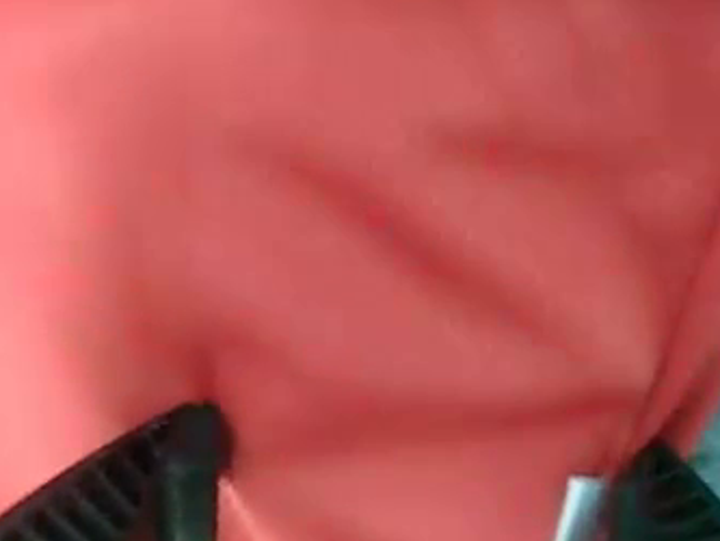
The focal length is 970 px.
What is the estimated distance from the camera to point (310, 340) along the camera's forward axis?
0.381 feet

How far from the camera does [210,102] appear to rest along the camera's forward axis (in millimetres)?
115

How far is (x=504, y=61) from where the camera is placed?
0.109 meters

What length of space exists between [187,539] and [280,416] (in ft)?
0.062

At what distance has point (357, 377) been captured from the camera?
0.115 metres

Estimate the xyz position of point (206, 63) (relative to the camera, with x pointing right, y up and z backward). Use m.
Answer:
(-0.018, 0.024, -0.114)

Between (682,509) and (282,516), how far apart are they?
46 mm

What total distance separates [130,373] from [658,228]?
6.5 centimetres

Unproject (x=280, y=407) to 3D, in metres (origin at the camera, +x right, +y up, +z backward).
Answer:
(-0.010, -0.017, -0.119)

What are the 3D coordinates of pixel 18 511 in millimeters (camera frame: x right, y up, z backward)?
(-36, -26, -100)

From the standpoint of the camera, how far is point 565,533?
11.5 cm

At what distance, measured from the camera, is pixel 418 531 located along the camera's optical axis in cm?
11.8

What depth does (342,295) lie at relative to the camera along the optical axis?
11.5 centimetres

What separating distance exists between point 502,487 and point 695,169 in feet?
0.136

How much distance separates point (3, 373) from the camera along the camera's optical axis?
0.125m

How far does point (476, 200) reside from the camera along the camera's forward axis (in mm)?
110

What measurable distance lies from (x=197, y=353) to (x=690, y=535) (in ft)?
0.194
